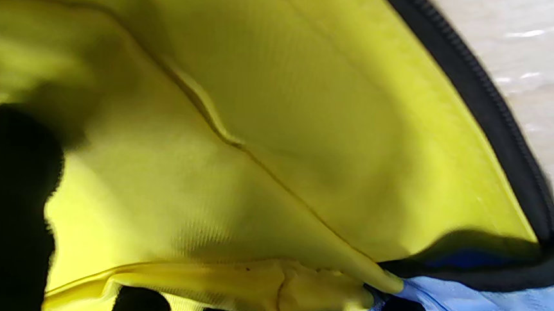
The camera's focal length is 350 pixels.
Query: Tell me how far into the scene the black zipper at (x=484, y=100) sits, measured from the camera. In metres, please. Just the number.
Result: 0.08
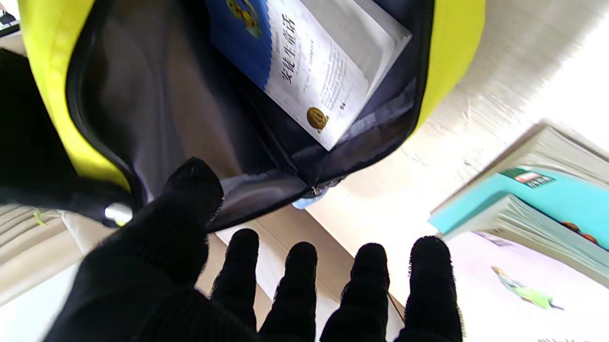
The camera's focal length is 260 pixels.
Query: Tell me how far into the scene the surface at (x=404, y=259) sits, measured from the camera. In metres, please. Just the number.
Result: 0.41
